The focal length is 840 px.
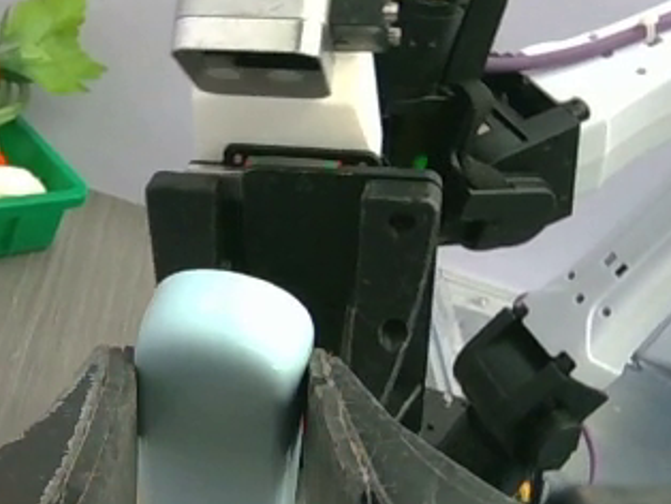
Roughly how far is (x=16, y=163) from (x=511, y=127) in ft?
1.505

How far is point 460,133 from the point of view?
0.346 m

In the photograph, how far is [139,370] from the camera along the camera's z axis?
12.9 centimetres

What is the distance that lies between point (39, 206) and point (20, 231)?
0.089 ft

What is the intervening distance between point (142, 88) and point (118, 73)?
25mm

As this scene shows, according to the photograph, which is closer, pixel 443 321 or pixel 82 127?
pixel 82 127

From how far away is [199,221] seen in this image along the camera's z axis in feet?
0.826

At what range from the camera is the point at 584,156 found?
386mm

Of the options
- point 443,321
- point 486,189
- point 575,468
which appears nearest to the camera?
point 486,189

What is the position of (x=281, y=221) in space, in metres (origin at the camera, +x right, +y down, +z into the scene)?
(-0.018, -0.010, 0.263)

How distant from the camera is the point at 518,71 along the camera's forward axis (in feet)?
1.298

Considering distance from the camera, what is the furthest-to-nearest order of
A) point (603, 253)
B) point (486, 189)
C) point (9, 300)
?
point (9, 300) > point (603, 253) > point (486, 189)

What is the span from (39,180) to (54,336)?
0.134 meters

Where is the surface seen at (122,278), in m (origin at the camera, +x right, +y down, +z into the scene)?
(-0.173, 0.022, 0.669)

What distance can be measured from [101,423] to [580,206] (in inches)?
31.74

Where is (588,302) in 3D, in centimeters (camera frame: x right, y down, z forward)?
(15.3, 3.1, 53.2)

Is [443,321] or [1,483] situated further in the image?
[443,321]

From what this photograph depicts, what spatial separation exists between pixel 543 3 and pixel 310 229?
1.801 feet

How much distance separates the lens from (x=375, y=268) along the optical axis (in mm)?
248

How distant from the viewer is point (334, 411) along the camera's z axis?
111 millimetres

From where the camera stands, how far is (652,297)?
0.520 m

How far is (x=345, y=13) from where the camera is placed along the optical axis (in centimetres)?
22.7

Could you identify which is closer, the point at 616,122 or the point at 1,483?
the point at 1,483
